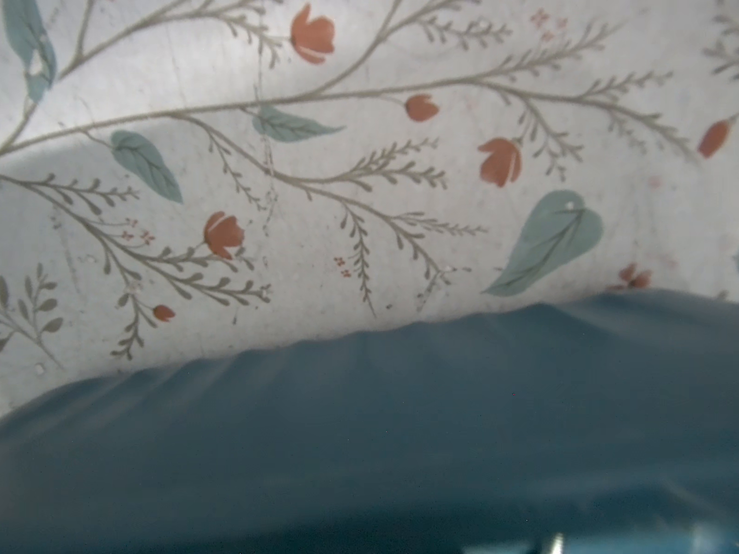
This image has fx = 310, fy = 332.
[request] Report the depth value at the surface at [702, 111]. In m, please.
[reply] The depth is 0.083 meters.
[request] Camera-to-surface at [330, 200] range? In m, please.
[reply] The surface at [330, 200] sits about 0.086 meters away.
[request] How far apart, point to point, are the surface at [330, 200] and the surface at [671, 148]? In m, please.
[reply] I get 0.090 meters.
[request] How far off is the surface at [616, 122] from the surface at [87, 309]? In m, please.
[reply] ~0.158 meters
[request] I need the actual distance from the surface at [327, 283] to the surface at [641, 83], not the on-screen one. In m, please.
[reply] Around 0.094 meters, point to point.
